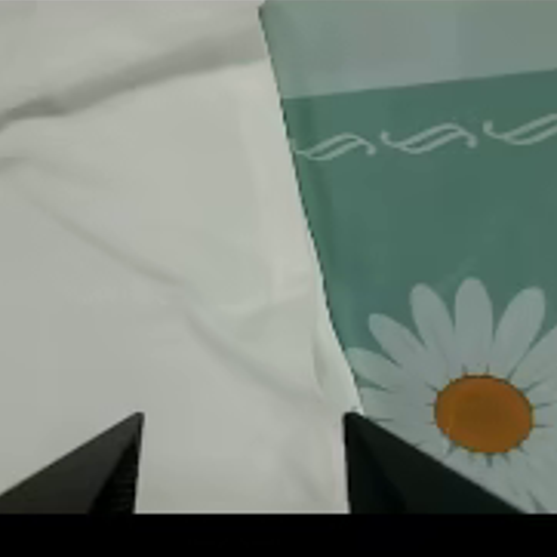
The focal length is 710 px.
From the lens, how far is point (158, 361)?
0.344 metres

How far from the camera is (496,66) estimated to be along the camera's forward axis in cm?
24.1

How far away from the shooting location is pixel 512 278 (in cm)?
27.2

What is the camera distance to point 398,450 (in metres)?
0.165

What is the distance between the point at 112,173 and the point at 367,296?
0.399ft

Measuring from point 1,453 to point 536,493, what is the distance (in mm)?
295

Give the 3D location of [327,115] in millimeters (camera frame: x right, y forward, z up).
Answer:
(18, 265, 61)

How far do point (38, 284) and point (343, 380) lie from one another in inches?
6.20

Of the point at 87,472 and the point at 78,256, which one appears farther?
the point at 78,256

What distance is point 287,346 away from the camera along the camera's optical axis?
315 mm

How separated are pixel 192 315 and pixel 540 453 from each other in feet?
0.529

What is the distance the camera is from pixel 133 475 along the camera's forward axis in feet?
0.585

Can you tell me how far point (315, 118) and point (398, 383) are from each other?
0.390 feet

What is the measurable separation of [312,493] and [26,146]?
0.213m

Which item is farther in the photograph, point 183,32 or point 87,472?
point 183,32

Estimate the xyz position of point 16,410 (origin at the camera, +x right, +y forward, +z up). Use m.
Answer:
(-0.149, 0.392, -0.075)

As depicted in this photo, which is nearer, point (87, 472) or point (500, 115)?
point (87, 472)

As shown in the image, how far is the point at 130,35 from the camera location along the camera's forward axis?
0.273m

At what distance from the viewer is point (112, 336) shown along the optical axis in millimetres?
346

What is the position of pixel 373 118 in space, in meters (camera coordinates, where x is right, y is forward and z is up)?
(0.035, 0.260, 0.058)

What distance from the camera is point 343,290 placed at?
0.296 meters
